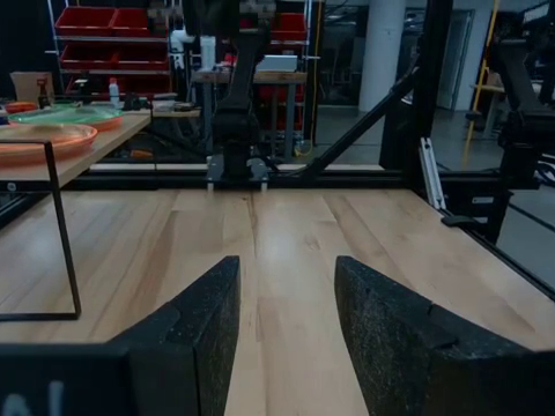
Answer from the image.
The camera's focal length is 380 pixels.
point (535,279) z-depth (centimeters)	47.6
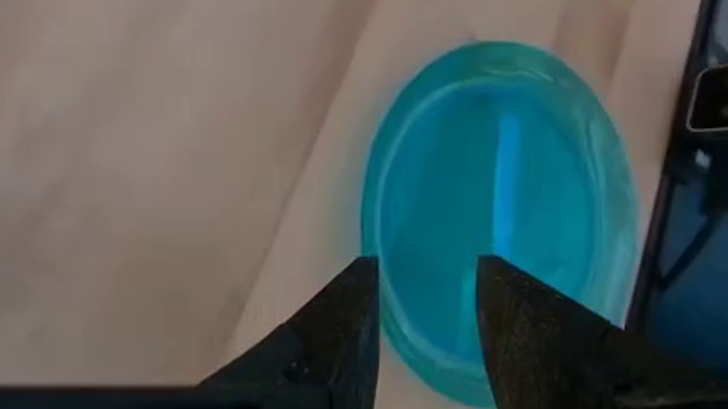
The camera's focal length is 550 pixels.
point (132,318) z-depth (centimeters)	17.8
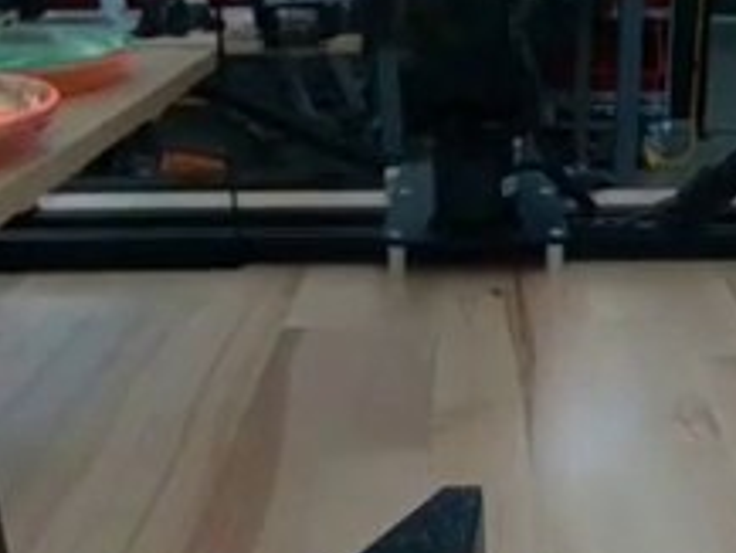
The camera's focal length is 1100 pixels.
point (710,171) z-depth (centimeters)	73.0
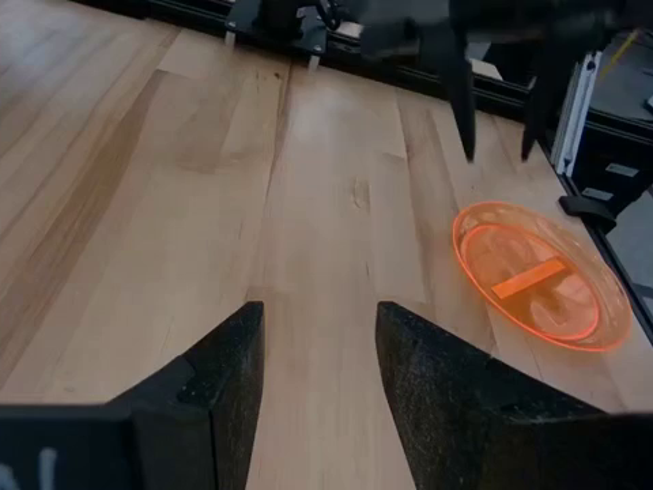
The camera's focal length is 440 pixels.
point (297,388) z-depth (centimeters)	25.9
